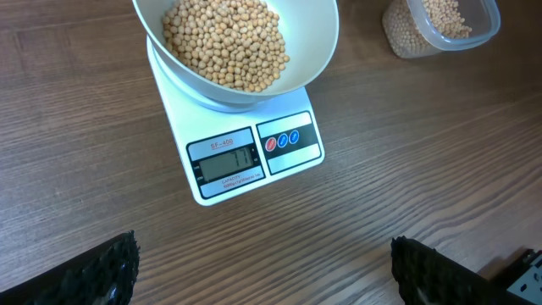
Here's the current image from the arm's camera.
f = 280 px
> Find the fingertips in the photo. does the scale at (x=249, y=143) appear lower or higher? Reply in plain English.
The scale at (x=249, y=143) is higher in the photo.
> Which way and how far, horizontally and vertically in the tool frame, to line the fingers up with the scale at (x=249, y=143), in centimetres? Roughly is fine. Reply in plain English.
To line the gripper up with the scale at (x=249, y=143) in its own frame, it should move 2 centimetres left and 4 centimetres down.
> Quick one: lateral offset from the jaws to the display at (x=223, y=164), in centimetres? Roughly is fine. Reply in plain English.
The side offset from the fingertips to the display at (x=223, y=164) works out to 5 centimetres left.
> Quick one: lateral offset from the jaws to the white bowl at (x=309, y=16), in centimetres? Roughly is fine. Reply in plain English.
The side offset from the fingertips to the white bowl at (x=309, y=16) works out to 4 centimetres right.
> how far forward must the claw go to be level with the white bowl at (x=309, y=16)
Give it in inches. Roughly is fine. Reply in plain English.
Along the gripper's pointing direction, the white bowl at (x=309, y=16) lies ahead of the fingertips by 9 inches.
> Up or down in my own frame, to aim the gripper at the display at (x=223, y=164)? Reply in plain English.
For pointing at the display at (x=223, y=164), the required vertical shift in the gripper's own frame is down.
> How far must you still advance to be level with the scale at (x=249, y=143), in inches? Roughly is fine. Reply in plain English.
The approach-axis offset between the TCP and the scale at (x=249, y=143) is 7 inches.
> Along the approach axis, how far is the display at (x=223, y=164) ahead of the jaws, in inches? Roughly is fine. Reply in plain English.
The remaining forward travel before the fingers are even with the display at (x=223, y=164) is 7 inches.
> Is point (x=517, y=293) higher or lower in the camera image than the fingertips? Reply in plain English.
Point (x=517, y=293) is lower in the camera image.
